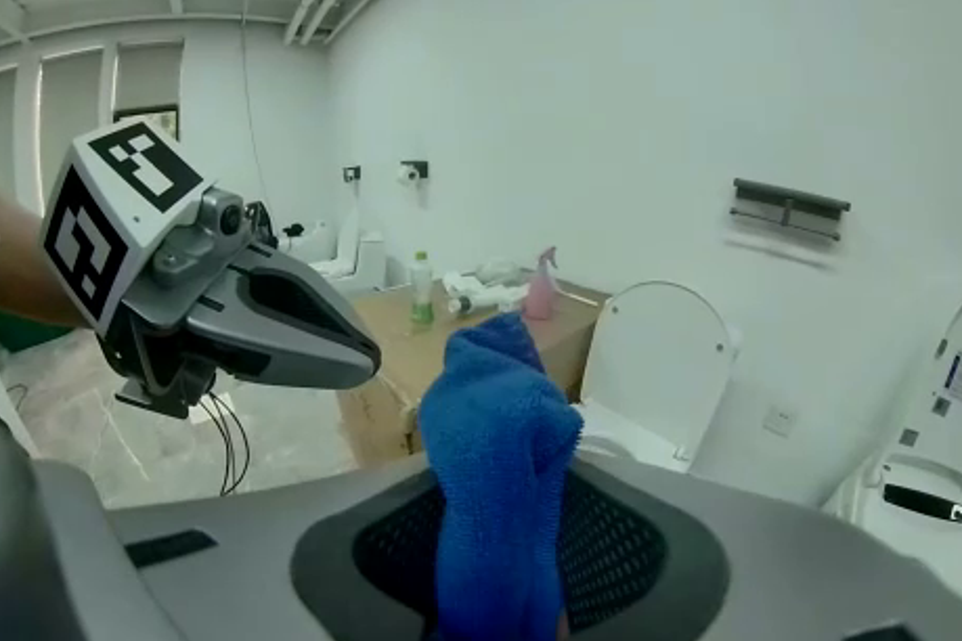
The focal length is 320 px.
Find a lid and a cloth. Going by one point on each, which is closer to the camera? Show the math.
Lid: pixel (659, 352), depth ~ 78.0 cm
Cloth: pixel (491, 495), depth ~ 7.3 cm
Comparison: 7.3 < 78.0
Closer to the camera: cloth
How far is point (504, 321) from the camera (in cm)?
11.0
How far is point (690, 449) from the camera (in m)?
0.72
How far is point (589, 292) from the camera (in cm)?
114.1
